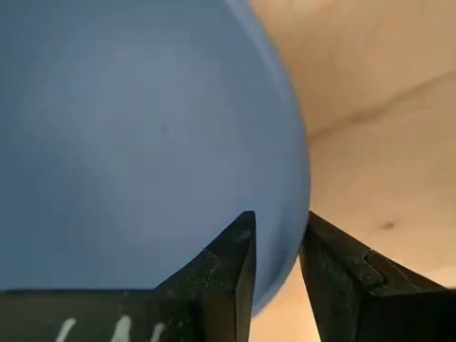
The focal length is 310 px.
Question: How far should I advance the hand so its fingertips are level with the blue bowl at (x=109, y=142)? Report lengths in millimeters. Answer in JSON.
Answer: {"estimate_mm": 62}

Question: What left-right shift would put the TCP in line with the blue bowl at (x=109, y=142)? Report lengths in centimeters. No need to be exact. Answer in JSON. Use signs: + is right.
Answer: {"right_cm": -9}

